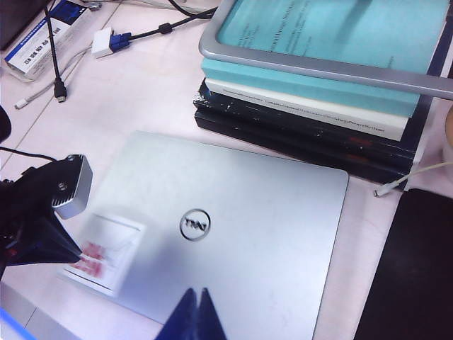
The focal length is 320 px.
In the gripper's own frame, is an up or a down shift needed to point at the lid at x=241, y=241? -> down
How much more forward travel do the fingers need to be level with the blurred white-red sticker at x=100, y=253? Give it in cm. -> 24.2 cm
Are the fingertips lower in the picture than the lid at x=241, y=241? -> yes
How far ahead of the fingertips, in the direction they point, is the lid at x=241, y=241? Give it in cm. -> 22.1 cm
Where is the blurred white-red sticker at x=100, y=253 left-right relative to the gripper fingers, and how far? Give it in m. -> left 0.169 m
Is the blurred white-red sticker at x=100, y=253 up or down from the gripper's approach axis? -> down
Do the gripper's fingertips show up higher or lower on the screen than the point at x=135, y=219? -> lower
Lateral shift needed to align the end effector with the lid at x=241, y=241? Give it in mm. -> right 18 mm
